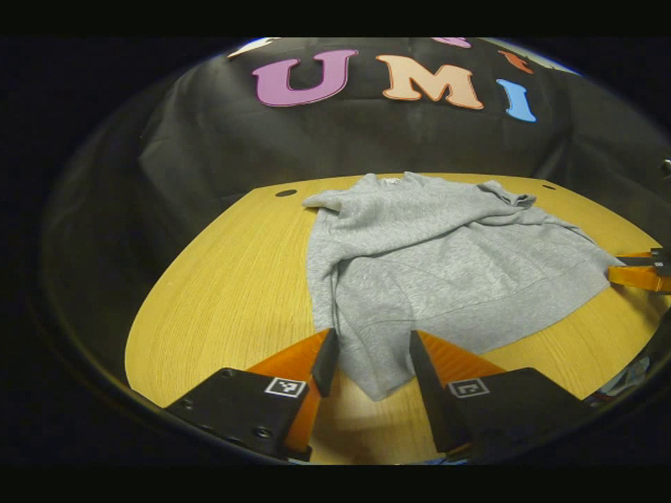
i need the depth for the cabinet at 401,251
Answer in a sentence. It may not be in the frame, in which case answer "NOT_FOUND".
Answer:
NOT_FOUND
Point to the wooden table, then give the depth in meters. It may not be in the frame, in which case answer "NOT_FOUND".
Answer:
223,293, 0.21 metres
Please tell me the depth of the grey sweatshirt at 433,272 as seen from the camera. Tell me briefly. It may not be in the frame, in which case answer "NOT_FOUND".
Answer:
Looks like 0.19 metres.
